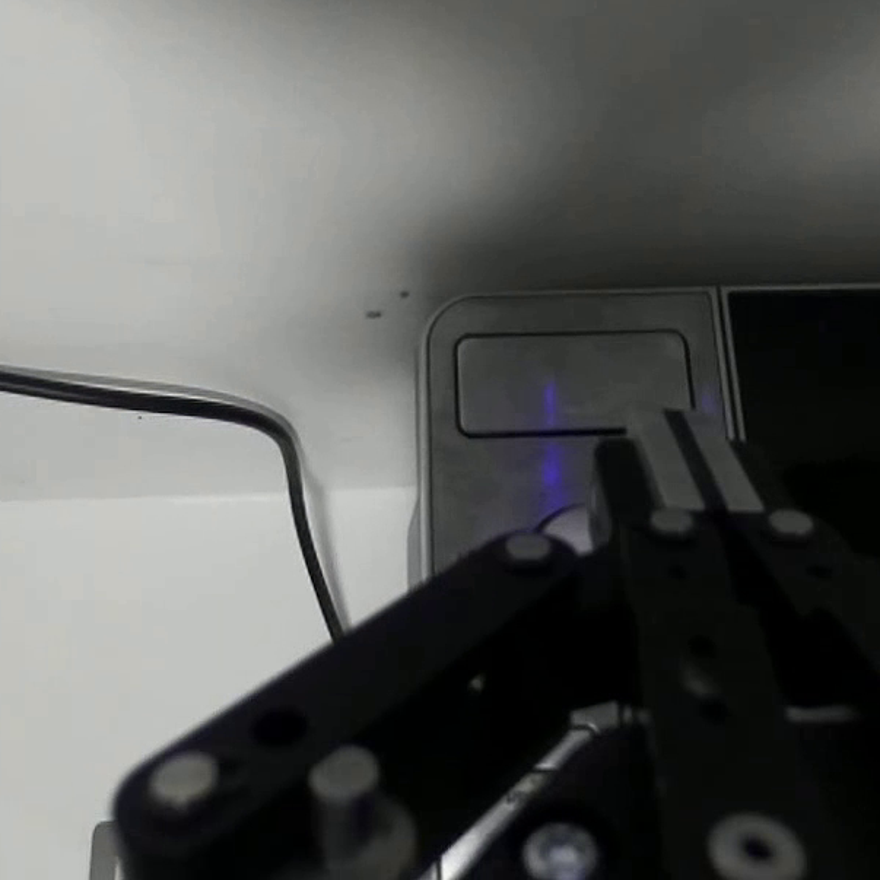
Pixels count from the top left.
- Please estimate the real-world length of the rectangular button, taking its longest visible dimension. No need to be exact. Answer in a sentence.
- It measures roughly 6 cm.
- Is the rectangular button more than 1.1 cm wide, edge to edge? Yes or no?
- Yes
